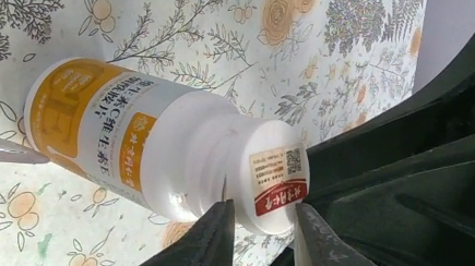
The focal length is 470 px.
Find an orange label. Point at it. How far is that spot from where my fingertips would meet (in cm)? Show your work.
Where the fingertips would meet: pixel (261, 211), depth ≈ 14.9 cm
Orange label: pixel (142, 120), depth ≈ 15.9 cm
Forward = object depth − fingertip depth = 15.9 − 14.9 = 1.0 cm
Right of the fingertips ≈ -4.0 cm
Down from the fingertips ≈ -2.9 cm
Straight-line distance = √(forward² + right² + down²) = √(1.0² + (-4.0)² + (-2.9)²) = 5.0 cm
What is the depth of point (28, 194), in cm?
20.9
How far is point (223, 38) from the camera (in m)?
0.293
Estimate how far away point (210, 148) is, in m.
0.145
